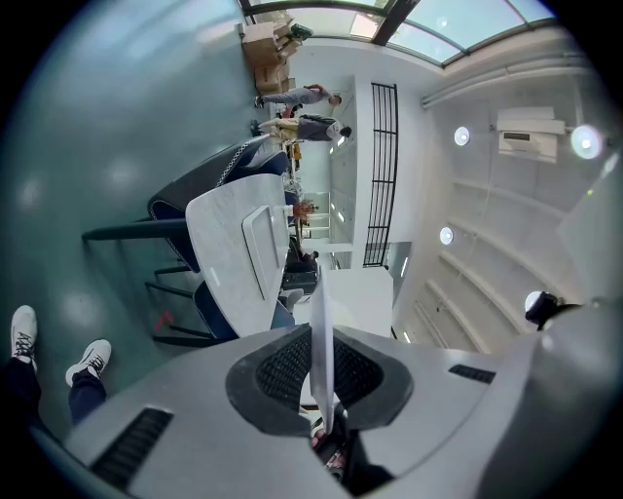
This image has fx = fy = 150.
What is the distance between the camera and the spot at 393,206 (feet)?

13.8 ft.

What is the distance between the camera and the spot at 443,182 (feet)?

11.7 ft.

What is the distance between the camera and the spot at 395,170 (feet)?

12.1 ft.

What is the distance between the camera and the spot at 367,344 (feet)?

0.2 ft.

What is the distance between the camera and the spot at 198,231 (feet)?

0.8 ft.

